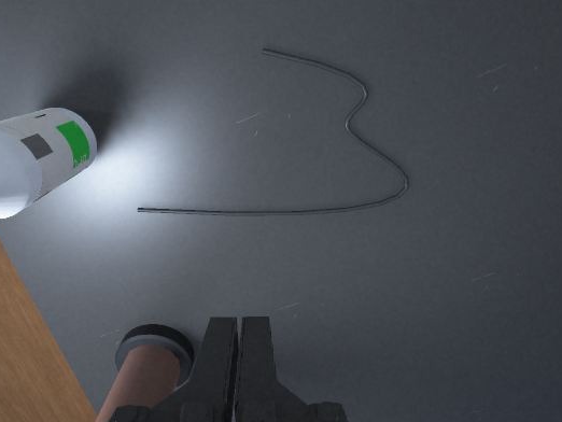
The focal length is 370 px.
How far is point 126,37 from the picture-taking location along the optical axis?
11.97 inches

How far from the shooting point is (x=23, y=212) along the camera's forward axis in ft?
1.213

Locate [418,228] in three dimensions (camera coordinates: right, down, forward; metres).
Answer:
(0.142, 0.018, 0.383)

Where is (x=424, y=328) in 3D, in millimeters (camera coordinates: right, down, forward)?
(169, 139, 438)

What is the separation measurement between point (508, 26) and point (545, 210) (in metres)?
0.186

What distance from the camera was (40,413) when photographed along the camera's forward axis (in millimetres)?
1461

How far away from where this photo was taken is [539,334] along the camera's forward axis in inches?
17.45

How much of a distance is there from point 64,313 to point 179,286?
14.3 centimetres

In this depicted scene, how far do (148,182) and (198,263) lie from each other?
10.2 centimetres

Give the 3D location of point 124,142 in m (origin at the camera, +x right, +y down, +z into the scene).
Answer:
(-0.148, -0.064, 0.341)

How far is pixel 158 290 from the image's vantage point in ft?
1.348

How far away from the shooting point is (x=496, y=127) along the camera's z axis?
1.117 ft

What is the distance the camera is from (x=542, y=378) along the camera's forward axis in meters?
0.473

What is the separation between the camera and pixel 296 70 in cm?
31.7

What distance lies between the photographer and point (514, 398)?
0.488 m
